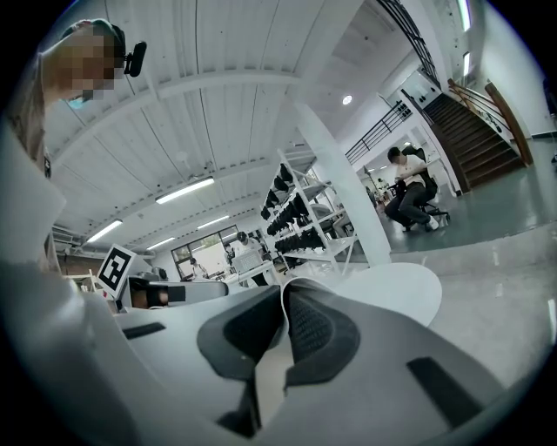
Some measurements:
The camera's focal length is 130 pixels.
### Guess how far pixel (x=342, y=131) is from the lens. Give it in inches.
255.7

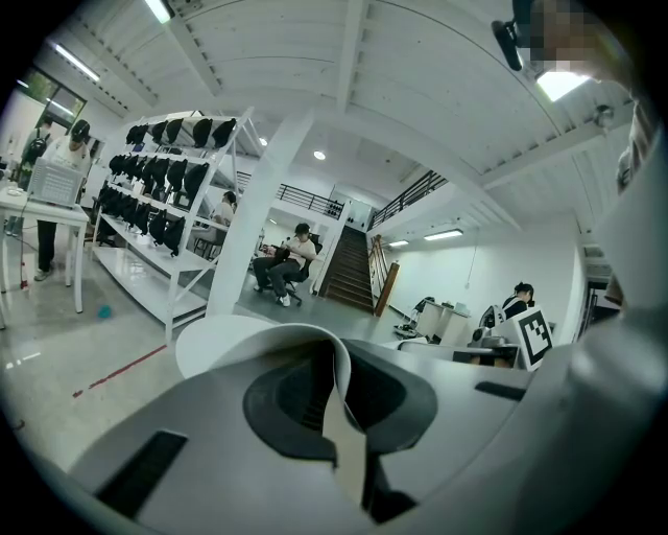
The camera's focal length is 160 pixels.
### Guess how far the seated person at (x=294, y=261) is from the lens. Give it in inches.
86.3

